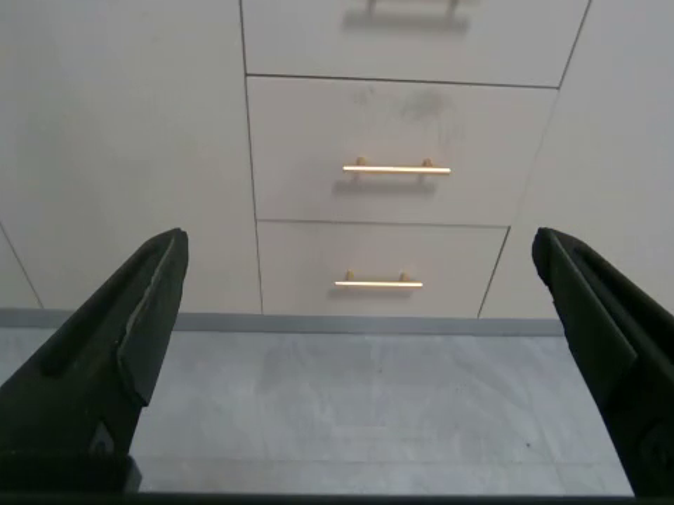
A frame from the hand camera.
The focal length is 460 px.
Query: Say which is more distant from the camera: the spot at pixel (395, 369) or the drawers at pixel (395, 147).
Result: the spot at pixel (395, 369)
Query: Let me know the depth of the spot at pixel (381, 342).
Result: approx. 908 millimeters
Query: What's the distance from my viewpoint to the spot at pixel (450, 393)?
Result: approx. 831 millimeters
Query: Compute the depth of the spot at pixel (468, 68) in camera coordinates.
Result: approx. 556 millimeters
